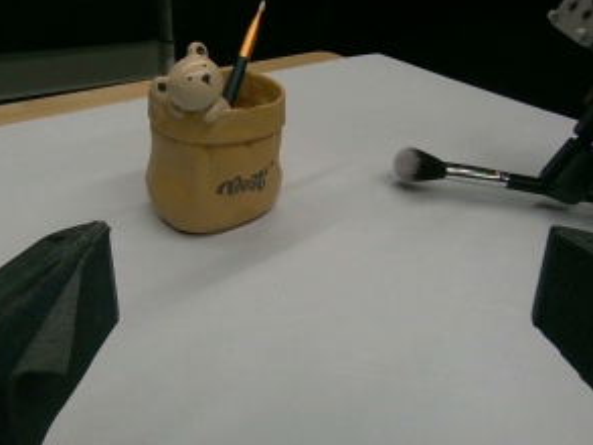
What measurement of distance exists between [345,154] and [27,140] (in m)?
0.26

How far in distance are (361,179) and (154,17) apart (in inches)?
62.50

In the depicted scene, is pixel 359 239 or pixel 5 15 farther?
pixel 5 15

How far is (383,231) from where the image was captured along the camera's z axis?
28.8cm

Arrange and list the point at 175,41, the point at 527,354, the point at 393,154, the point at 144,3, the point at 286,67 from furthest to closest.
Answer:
the point at 175,41
the point at 144,3
the point at 286,67
the point at 393,154
the point at 527,354

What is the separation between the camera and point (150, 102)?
0.23m

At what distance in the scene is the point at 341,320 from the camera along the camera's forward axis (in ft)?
0.72

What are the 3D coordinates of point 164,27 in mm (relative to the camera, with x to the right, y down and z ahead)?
(-497, -739, 1623)

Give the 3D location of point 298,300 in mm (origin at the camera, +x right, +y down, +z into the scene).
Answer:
(1, 40, 229)

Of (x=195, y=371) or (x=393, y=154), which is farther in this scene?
(x=393, y=154)

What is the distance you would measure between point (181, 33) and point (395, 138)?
1602 millimetres

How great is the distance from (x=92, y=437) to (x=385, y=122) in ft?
1.23

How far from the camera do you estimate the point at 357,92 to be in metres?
0.51

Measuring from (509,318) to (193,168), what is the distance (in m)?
0.19

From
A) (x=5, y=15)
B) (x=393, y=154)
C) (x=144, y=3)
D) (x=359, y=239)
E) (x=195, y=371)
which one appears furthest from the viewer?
(x=144, y=3)

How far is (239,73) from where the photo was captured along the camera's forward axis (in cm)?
26.9

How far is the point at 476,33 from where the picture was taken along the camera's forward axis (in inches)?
42.89

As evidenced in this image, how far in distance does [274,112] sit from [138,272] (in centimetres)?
11.4

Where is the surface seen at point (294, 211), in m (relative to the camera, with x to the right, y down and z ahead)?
(-0.002, -0.008, 0.295)

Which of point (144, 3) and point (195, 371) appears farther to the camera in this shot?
point (144, 3)

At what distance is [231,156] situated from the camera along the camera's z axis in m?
0.24

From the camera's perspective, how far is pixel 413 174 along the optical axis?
0.33m

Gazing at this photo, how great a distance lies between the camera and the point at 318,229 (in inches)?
11.06
